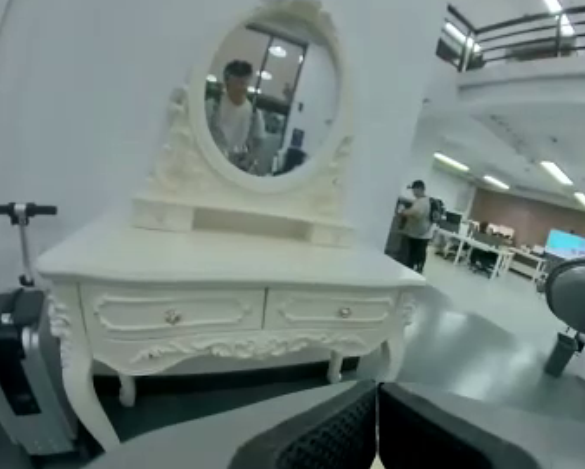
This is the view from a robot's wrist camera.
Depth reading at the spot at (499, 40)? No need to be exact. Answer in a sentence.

The range from the camera to the spot at (499, 40) is 226 cm.

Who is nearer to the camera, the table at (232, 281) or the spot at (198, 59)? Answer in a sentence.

Between the table at (232, 281) and the spot at (198, 59), the one closer to the camera is the table at (232, 281).

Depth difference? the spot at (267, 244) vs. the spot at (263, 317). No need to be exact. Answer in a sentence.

Relative to the camera, the spot at (267, 244) is deeper than the spot at (263, 317) by 17 cm.

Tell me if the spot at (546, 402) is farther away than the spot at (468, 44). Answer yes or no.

No.

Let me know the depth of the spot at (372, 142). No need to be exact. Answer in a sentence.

The z-distance from the camera to the spot at (372, 142) is 99 cm.

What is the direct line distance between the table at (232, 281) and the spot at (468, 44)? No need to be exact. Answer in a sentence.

The distance from the table at (232, 281) to the spot at (468, 44) is 396 cm.

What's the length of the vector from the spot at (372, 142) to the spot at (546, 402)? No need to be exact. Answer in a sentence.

The spot at (372, 142) and the spot at (546, 402) sit about 193 cm from each other.

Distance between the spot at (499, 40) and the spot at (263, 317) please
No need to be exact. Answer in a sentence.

The estimated distance from the spot at (263, 317) to the spot at (499, 40) is 411 cm.

